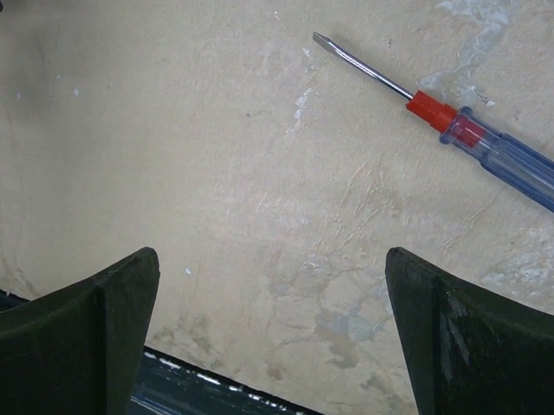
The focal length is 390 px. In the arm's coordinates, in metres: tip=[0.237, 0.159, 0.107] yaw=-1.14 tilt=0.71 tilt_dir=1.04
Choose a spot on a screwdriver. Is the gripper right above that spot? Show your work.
Screwdriver: pixel (537, 177)
Spot straight below the gripper: (346, 191)
Error right in the image ~ 0.094 m
Error up in the image ~ 0.022 m
Image right, in the arm's axes = (cos(yaw), sin(yaw)) = (cos(-1.14), sin(-1.14)) = (0.418, -0.909)
Image up, in the arm's axes = (-sin(yaw), cos(yaw)) = (0.909, 0.418)
Move = error right * image right + error up * image up = 0.094 * (0.418, -0.909) + 0.022 * (0.909, 0.418) = (0.059, -0.076) m
Goal = tip + move = (0.237, 0.159) + (0.059, -0.076) = (0.296, 0.083) m
Length of the move = sqrt(0.059**2 + (-0.076)**2) = 0.096 m
Lined up (within 0.02 m)? 0.096 >= 0.02, so no
